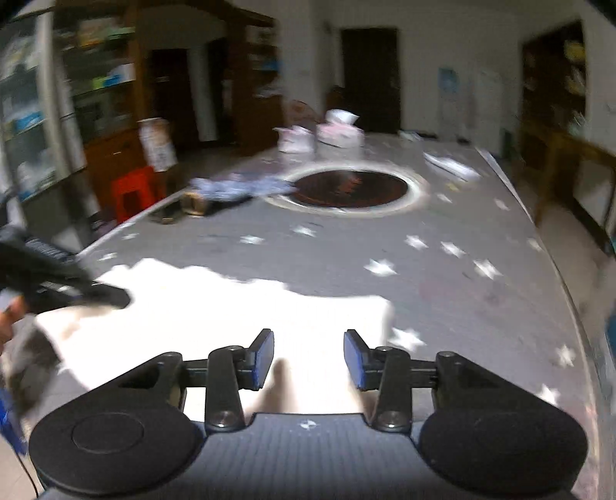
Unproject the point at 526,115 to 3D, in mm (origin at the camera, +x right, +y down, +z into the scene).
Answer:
(3278, -2264, 2891)

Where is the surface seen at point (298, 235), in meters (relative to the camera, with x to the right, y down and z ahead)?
(-0.011, -0.040, 0.368)

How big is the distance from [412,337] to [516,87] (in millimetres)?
5033

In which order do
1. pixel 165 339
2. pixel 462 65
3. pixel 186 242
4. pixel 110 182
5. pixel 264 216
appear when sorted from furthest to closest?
pixel 462 65
pixel 110 182
pixel 264 216
pixel 186 242
pixel 165 339

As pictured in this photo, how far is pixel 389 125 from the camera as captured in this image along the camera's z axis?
429.4 centimetres

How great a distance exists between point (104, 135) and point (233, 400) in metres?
2.576

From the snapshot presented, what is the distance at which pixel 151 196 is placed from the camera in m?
1.778

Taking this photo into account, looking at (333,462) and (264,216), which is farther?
(264,216)

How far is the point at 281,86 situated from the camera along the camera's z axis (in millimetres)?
3757

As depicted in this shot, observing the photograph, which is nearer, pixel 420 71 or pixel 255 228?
pixel 255 228

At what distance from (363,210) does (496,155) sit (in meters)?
4.482

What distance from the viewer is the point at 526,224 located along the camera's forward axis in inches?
14.30

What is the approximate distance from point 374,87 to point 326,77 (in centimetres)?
83.5

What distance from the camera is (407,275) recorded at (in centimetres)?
28.4

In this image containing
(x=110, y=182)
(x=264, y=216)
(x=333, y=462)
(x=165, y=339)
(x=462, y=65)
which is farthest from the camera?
(x=462, y=65)

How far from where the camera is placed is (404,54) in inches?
137.49

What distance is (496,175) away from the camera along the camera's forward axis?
1.869ft

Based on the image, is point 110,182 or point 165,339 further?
point 110,182

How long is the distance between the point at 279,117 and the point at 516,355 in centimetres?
443.9

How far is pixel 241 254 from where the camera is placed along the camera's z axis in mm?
341

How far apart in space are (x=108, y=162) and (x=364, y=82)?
410.2 centimetres

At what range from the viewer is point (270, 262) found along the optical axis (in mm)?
319

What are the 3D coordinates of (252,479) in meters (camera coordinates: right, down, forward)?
(-0.010, 0.037, 0.039)
